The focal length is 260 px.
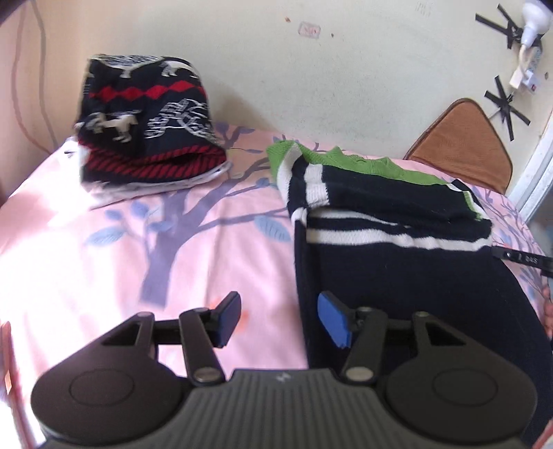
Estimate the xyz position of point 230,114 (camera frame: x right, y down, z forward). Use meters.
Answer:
(-0.096, -0.215, 0.416)

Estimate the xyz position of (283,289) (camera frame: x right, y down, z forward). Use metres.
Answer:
(-0.001, 0.044, 0.214)

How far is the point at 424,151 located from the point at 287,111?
307mm

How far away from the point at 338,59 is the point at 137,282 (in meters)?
0.433

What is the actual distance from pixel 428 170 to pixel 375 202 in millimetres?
304

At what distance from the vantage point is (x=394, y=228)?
11.64 inches

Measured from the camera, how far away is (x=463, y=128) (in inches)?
17.26

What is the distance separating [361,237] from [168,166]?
0.734 feet

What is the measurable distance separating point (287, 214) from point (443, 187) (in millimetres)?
304

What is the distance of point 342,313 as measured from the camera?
10.8cm

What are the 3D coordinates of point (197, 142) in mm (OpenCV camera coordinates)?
(-91, -98, 248)

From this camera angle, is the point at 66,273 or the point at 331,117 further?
the point at 331,117

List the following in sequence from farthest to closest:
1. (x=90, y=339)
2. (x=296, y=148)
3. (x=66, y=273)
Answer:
(x=296, y=148), (x=66, y=273), (x=90, y=339)

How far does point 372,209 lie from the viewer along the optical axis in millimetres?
291

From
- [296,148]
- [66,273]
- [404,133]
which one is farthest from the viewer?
[404,133]

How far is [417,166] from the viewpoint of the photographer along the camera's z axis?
0.480 m

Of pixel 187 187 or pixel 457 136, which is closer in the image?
pixel 187 187

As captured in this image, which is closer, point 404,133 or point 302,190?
point 302,190

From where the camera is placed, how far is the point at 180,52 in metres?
0.320

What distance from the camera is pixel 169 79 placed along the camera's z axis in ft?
0.859

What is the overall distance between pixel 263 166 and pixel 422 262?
0.246 metres

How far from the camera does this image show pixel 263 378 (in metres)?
0.058

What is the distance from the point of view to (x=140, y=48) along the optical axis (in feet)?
0.970
